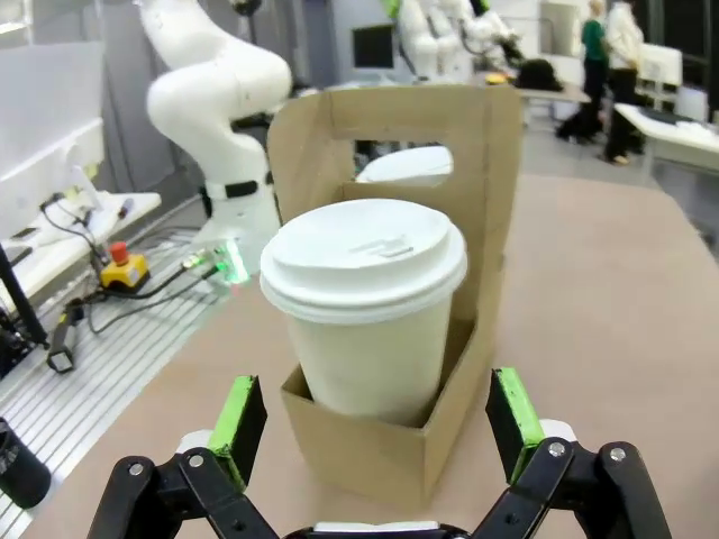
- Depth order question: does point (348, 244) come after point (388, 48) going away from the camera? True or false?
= false
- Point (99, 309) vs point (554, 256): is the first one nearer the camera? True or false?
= false
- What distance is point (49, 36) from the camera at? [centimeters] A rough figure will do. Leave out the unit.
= 225
